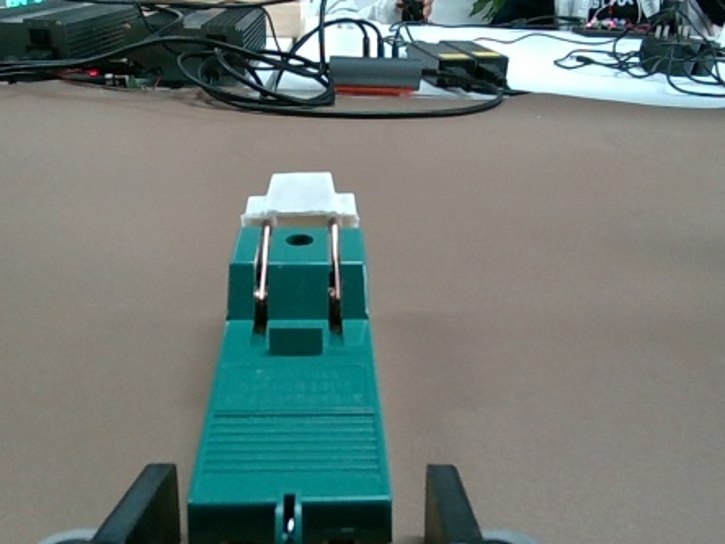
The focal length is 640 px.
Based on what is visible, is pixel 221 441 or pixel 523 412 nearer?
pixel 221 441

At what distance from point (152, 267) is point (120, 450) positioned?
11.8 cm

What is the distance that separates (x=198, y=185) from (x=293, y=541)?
28.3 centimetres

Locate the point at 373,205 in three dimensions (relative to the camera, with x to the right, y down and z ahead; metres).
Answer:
(0.006, -0.038, 0.362)

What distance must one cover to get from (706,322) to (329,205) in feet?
0.534

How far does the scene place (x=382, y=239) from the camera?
1.051 ft

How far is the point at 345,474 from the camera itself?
0.137 metres

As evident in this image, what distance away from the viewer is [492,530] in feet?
0.526

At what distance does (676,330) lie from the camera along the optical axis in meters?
0.251

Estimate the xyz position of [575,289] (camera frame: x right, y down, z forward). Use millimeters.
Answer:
(94, 8, 279)

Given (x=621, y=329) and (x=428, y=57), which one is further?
(x=428, y=57)

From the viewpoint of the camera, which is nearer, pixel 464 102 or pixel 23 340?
pixel 23 340

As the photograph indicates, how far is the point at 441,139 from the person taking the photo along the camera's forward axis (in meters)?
0.486

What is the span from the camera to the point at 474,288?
0.277 meters

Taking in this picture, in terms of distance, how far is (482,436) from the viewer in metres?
0.192

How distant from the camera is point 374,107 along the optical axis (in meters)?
0.566

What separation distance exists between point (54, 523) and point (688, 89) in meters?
0.787

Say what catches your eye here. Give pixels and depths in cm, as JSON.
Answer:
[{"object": "load switch", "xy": [291, 407], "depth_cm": 15.5}]
